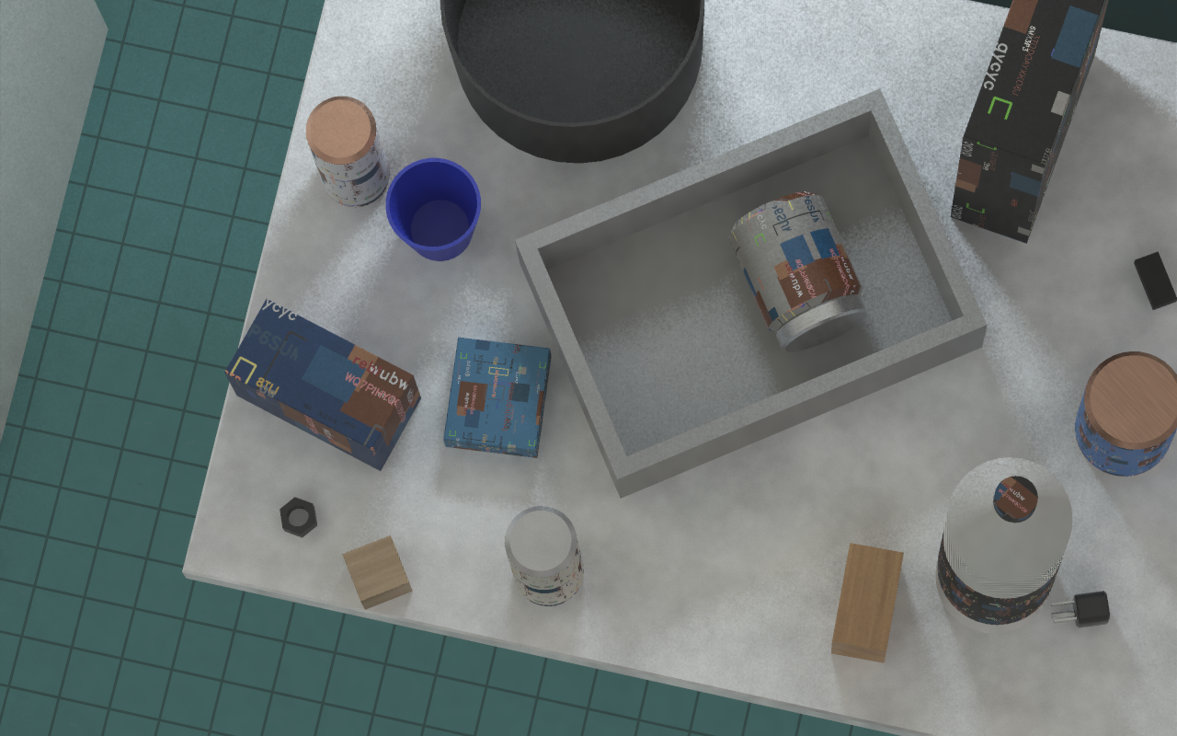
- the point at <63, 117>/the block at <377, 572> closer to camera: the block at <377, 572>
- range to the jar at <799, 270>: 3.40 m
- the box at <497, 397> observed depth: 3.45 m
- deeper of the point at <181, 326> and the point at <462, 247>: the point at <181, 326>
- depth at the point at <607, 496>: 3.45 m
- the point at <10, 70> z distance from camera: 3.88 m
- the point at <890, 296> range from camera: 3.48 m
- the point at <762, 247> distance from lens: 3.42 m
